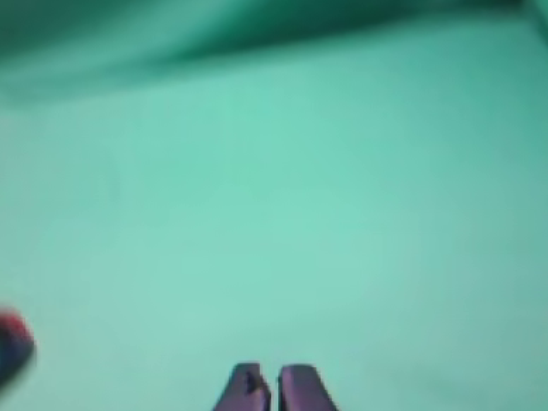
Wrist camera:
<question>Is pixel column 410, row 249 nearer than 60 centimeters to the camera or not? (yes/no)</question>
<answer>yes</answer>
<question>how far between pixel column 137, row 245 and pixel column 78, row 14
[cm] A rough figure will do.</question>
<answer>Just about 21 centimeters.</answer>
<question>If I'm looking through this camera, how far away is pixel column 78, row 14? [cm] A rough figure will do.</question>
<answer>Roughly 53 centimeters from the viewpoint.</answer>
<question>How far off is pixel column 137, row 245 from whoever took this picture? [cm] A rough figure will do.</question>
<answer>The depth is 42 centimeters.</answer>
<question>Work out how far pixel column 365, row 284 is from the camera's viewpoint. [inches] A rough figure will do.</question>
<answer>That's 15 inches.</answer>
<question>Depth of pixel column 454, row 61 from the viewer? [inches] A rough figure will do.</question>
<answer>About 20 inches from the camera.</answer>
